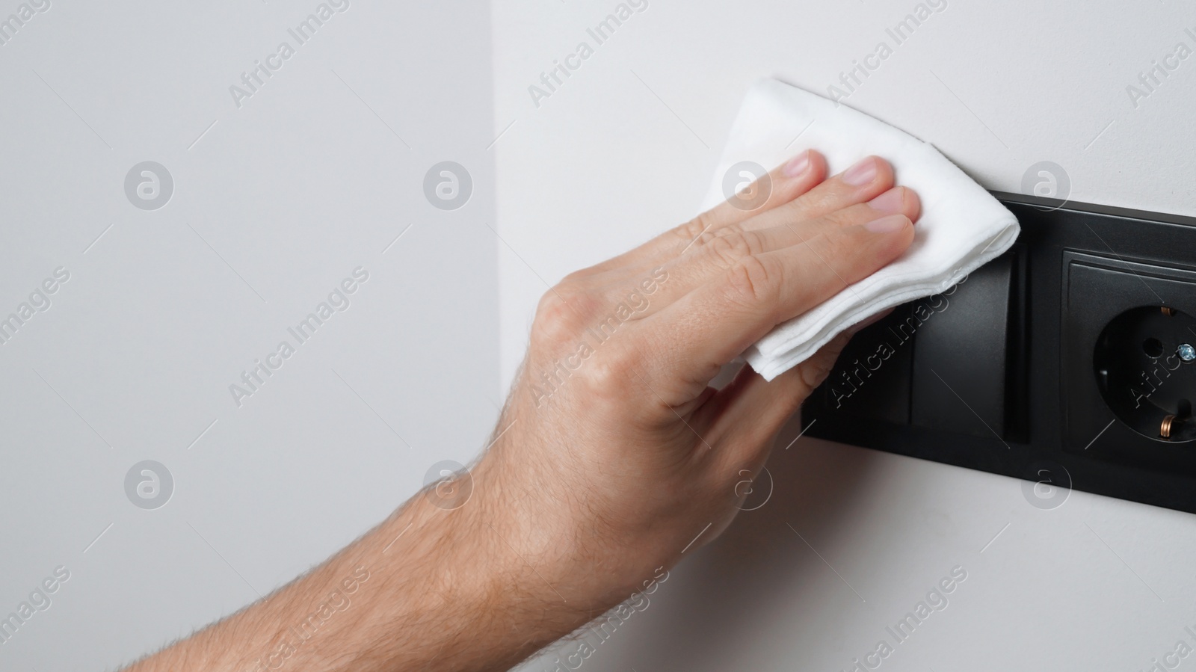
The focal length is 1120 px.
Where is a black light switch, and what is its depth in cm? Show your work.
Pixel: (964, 355)
Edge pixels: (950, 430), (986, 264)
Span in the image = √((986 − 950)² + (430 − 264)²) = 170 px
Real span ≈ 5.5 cm
Distance from the camera = focal length × real span / span in the image = 1120 × 5.5 / 170 = 36.2 cm
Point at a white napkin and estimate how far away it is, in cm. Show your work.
Pixel: (915, 167)
Edge pixels: (745, 102), (948, 288)
Span in the image = √((948 − 745)² + (288 − 102)²) = 275 px
Real span ≈ 8.3 cm
Distance from the camera = focal length × real span / span in the image = 1120 × 8.3 / 275 = 33.8 cm
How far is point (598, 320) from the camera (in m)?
0.36
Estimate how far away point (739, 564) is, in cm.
44.9
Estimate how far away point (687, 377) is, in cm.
34.2
